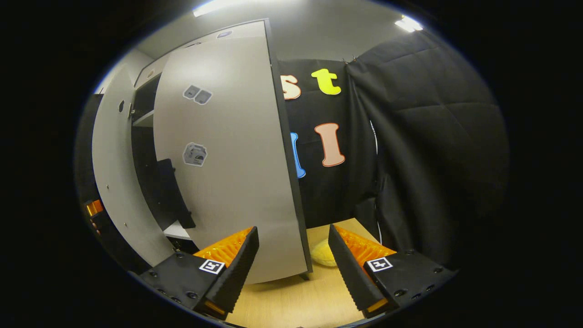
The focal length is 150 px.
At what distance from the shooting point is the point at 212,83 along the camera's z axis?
0.186 meters

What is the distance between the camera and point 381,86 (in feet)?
2.012

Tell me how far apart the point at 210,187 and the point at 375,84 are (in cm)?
101.1

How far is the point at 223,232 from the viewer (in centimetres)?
23.6

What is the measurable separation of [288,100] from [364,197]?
2.851 ft

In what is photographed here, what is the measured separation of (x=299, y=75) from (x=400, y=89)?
2.150 feet

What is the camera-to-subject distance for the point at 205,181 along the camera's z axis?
0.213m

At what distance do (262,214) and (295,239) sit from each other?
0.109 metres

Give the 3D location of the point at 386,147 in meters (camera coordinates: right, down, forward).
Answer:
(0.576, -0.136, 0.736)

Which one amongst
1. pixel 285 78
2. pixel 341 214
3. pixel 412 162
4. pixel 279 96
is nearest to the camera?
pixel 279 96

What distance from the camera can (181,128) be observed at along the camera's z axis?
182 millimetres

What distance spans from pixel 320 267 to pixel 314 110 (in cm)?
95.3

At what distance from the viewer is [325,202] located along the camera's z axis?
0.901 meters

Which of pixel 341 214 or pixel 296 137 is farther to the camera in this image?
pixel 341 214

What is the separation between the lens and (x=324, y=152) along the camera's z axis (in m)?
0.867

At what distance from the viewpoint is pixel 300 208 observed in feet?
0.914

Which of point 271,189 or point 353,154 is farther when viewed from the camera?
point 353,154

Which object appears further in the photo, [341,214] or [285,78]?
[341,214]

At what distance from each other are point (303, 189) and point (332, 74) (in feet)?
3.144

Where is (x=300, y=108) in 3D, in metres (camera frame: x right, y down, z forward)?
(0.050, -0.400, 0.807)

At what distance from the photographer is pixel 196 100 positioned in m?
0.182

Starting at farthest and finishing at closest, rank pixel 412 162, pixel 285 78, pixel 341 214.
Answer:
1. pixel 341 214
2. pixel 285 78
3. pixel 412 162

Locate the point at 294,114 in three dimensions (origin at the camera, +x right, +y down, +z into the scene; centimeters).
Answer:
(1.4, -35.1, 80.1)
